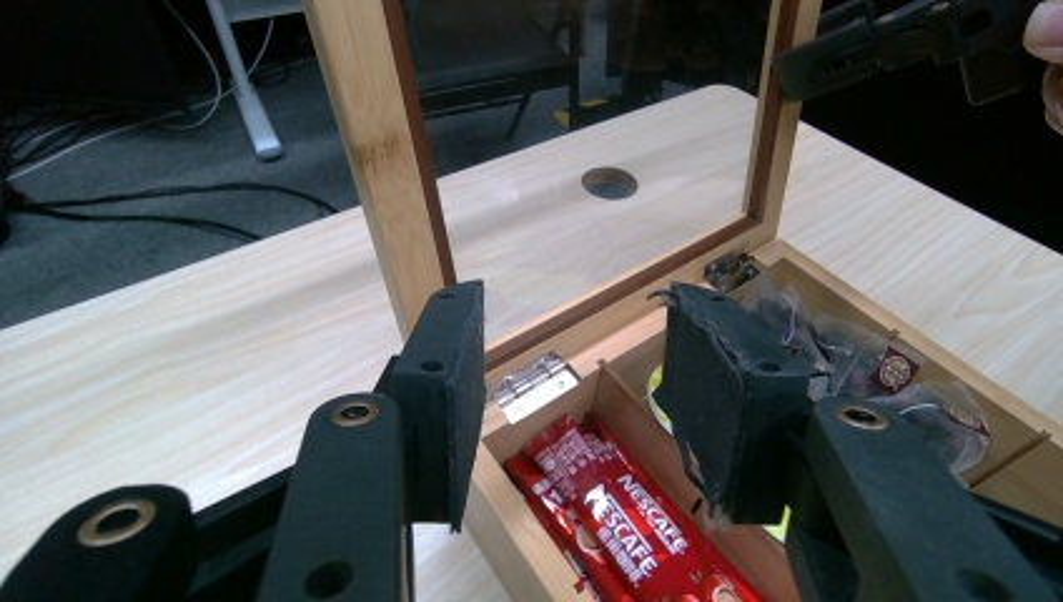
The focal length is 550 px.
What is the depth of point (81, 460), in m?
0.287
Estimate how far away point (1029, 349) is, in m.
0.368
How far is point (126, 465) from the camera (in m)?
0.287
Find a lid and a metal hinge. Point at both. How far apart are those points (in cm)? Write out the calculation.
Lid: at (615, 244), depth ≈ 25.8 cm
Metal hinge: at (545, 380), depth ≈ 24.6 cm
Difference in the image plane ≈ 7.1 cm
Depth difference = 25.8 − 24.6 = 1.2 cm
Straight-line distance = √(difference in the image plane² + depth difference²) = √(7.1² + 1.2²) = 7.2 cm
